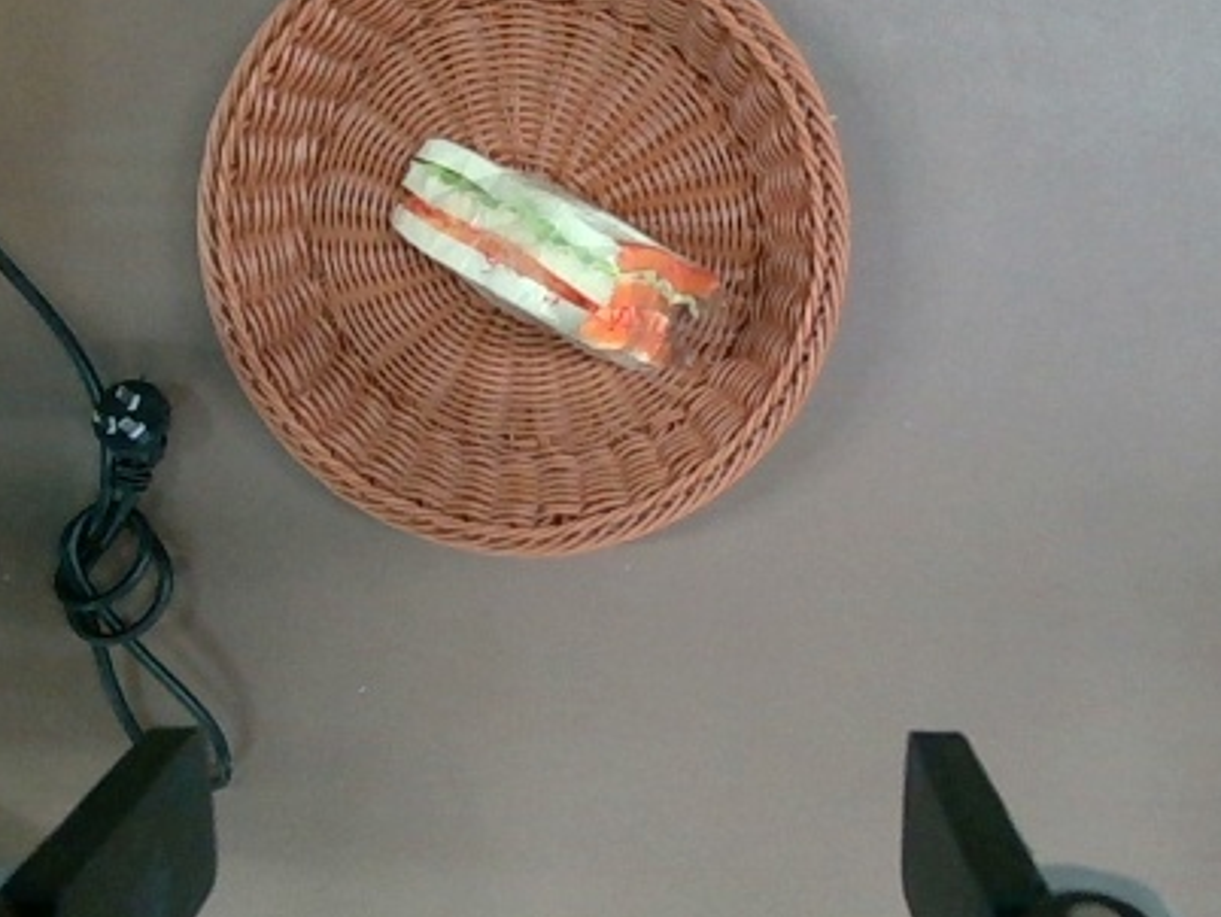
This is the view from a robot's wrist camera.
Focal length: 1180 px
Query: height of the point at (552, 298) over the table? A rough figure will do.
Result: approximately 12 cm
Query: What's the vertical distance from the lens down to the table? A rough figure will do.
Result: approximately 58 cm
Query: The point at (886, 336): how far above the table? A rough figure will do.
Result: approximately 0 cm
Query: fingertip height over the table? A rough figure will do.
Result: approximately 43 cm
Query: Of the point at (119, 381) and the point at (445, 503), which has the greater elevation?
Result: the point at (445, 503)
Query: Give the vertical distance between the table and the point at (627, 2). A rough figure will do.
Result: approximately 3 cm
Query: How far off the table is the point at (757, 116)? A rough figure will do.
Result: approximately 3 cm
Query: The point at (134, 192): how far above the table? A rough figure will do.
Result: approximately 0 cm
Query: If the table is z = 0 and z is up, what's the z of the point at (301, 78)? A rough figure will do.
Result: approximately 4 cm
